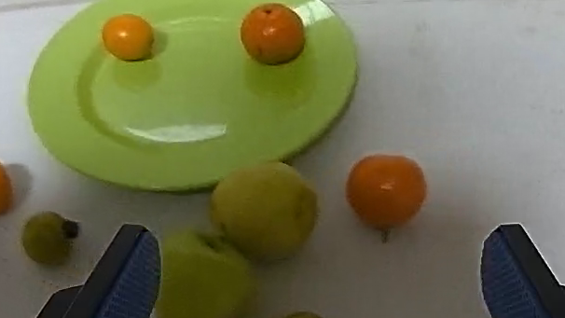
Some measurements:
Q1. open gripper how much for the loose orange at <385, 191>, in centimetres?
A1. 4.0 centimetres

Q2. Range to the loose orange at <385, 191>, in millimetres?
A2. 276 millimetres

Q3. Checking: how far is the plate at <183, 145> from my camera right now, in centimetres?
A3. 33.2 centimetres

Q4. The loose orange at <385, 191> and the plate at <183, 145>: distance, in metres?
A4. 0.127 metres

